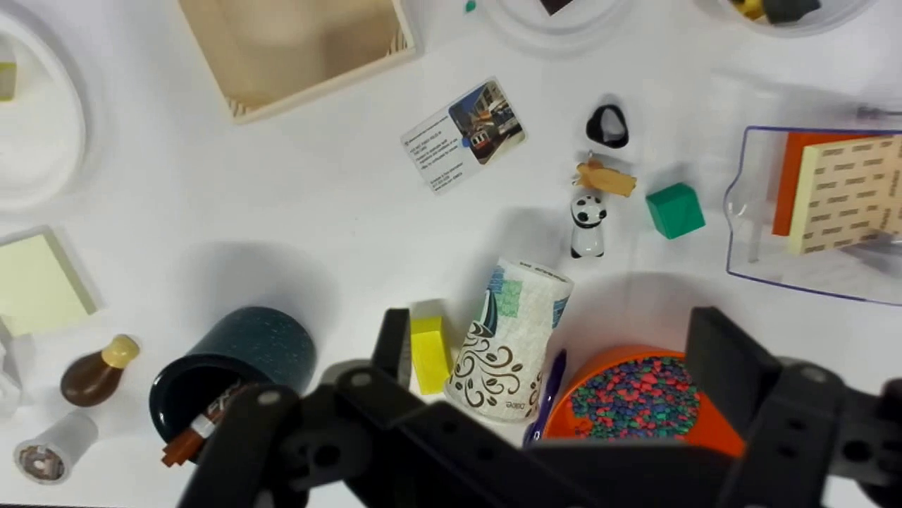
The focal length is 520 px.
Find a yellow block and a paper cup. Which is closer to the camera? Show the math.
Yellow block: at (427, 337), depth ~ 43.3 cm
Paper cup: at (493, 385), depth ~ 38.5 cm
Comparison: 38.5 < 43.3
Answer: paper cup
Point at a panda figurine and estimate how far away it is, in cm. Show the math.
Position in the image: (587, 209)
Edge pixels: (588, 256), (589, 195)
Size in the image = sqrt((589 - 588)**2 + (256 - 195)**2) = 61 px
Real size ~ 5.0 cm
Depth = focal length * real size / size in the image = 520 * 5.0 / 61 = 42.6 cm
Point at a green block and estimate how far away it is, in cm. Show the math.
Position in the image: (674, 207)
Edge pixels: (666, 187), (685, 233)
Size in the image = sqrt((685 - 666)**2 + (233 - 187)**2) = 50 px
Real size ~ 3.8 cm
Depth = focal length * real size / size in the image = 520 * 3.8 / 50 = 39.5 cm
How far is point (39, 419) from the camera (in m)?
0.504
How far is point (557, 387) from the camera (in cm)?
46.9
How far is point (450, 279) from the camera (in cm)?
44.4
